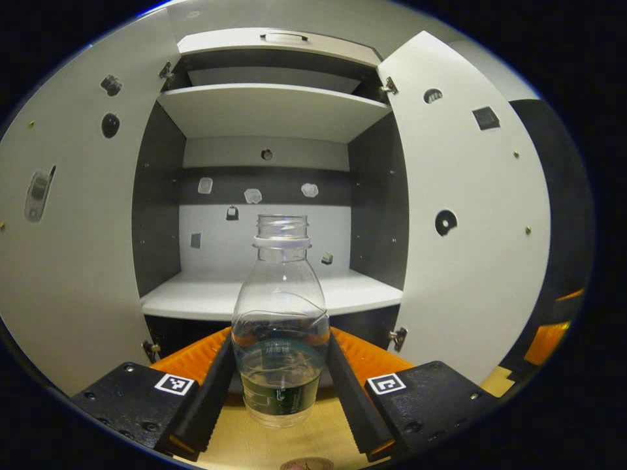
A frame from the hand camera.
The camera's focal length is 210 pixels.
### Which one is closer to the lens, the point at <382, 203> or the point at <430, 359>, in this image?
the point at <430, 359>

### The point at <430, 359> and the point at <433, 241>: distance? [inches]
8.4in

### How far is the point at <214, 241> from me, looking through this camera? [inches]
19.5in

